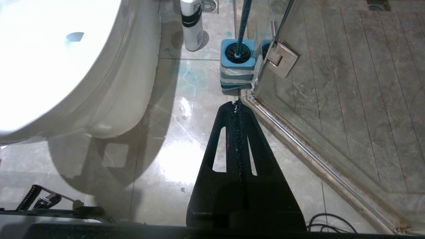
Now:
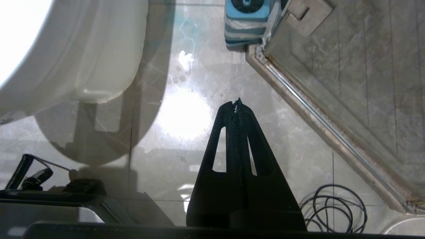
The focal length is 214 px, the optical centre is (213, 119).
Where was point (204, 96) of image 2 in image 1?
[203, 132]
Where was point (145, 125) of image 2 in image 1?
[149, 158]
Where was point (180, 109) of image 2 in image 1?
[182, 144]
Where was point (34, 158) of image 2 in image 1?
[42, 189]
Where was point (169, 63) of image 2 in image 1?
[173, 104]
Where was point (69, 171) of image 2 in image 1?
[74, 202]
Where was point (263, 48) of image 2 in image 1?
[252, 91]
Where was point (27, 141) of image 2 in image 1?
[38, 173]
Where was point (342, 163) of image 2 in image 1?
[331, 192]
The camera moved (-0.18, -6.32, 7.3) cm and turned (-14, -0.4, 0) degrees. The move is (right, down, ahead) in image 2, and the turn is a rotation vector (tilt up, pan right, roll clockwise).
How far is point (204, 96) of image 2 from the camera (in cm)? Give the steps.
Match in image 1: (203, 132)
Lens distortion: small
Corrected for the turn = (203, 132) rotated by (14, 0.4, 0) degrees = (204, 79)
Parallax in y = 79 - 96 = -17 px
Pixels from centre = 79 - 119 = -40 px
Depth = (focal length × move down - pixels from centre × move ahead) / parallax = (214 × (-6.32) - (-40) × 7.3) / (-17) = (-1352.48 - (-292)) / (-17) = -1060.48 / (-17) = 62.4 cm
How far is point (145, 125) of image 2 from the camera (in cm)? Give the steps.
Match in image 1: (149, 158)
Lens distortion: small
Corrected for the turn = (149, 158) rotated by (14, 0.4, 0) degrees = (152, 105)
Parallax in y = 105 - 125 = -20 px
Pixels from centre = 105 - 119 = -14 px
Depth = (focal length × move down - pixels from centre × move ahead) / parallax = (214 × (-6.32) - (-14) × 7.3) / (-20) = (-1352.48 - (-102.2)) / (-20) = -1250.28 / (-20) = 62.5 cm
